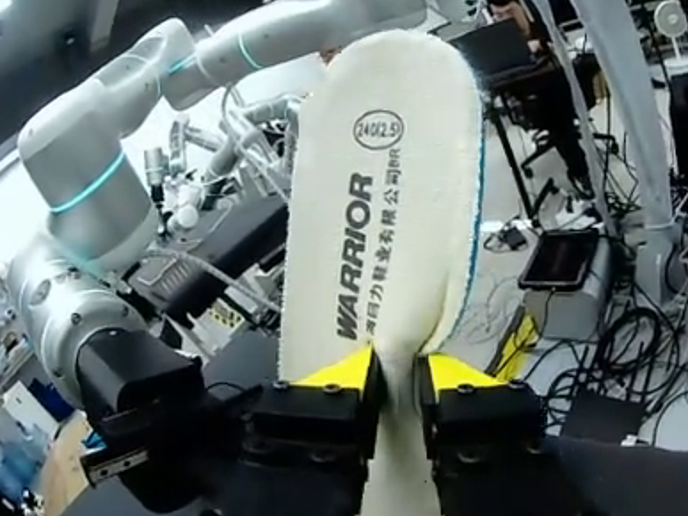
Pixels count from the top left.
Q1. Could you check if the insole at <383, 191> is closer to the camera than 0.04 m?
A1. Nope

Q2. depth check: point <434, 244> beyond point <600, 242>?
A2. Nope

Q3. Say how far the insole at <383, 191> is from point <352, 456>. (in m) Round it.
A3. 0.07 m

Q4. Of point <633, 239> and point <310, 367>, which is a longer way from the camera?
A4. Point <633, 239>

